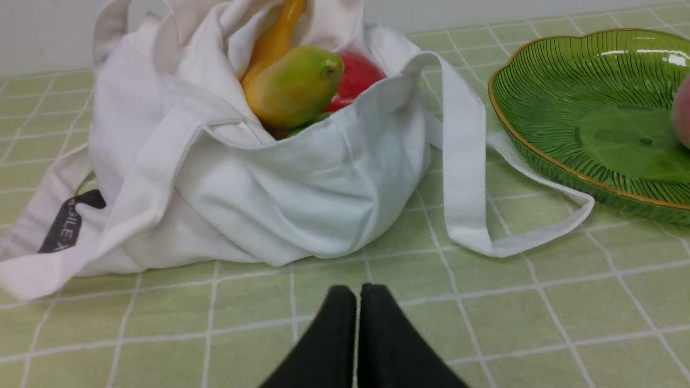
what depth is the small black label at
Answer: 32.8 centimetres.
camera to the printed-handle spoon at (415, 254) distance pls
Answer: No printed-handle spoon in view.
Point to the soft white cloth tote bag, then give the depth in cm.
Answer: (302, 184), 26.1 centimetres
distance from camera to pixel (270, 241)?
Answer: 29.5 centimetres.
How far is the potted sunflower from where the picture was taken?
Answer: No potted sunflower in this image.
